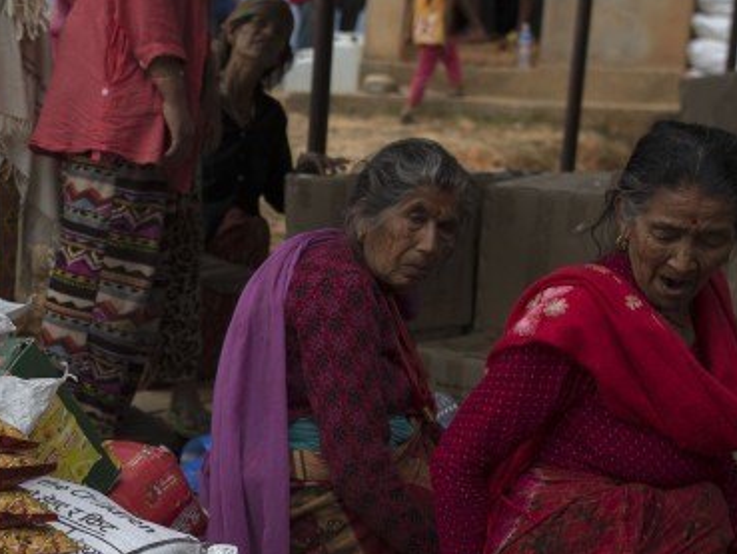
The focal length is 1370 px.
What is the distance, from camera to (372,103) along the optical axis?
11.5m

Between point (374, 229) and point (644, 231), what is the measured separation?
564 mm

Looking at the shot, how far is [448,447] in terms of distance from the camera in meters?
2.61

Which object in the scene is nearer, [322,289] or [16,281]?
[322,289]

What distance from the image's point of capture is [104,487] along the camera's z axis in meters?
2.76

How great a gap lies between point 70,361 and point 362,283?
0.82 meters

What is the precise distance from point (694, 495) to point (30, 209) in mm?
1843

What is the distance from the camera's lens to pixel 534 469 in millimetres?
2651

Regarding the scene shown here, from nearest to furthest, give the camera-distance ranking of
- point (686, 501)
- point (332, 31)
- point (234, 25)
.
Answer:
point (686, 501) → point (234, 25) → point (332, 31)

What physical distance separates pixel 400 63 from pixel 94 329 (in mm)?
9235

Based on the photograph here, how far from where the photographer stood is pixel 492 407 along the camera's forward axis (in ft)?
8.40

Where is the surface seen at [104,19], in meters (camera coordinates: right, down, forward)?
(-0.62, -0.61, 3.24)

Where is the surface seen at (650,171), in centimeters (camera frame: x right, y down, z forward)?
(51, -19, 270)

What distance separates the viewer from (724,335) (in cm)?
280

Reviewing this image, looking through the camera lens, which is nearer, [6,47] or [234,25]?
[6,47]

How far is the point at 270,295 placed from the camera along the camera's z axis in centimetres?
289

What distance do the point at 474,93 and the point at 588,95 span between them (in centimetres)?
92

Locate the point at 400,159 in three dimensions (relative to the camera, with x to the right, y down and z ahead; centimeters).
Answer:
(6, -24, 296)

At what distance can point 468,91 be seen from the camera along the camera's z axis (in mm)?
12067

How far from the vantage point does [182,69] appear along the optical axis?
3.25 meters

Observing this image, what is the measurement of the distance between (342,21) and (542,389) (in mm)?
12886

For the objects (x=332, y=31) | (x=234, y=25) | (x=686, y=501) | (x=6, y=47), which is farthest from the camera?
(x=332, y=31)

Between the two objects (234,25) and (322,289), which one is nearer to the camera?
(322,289)
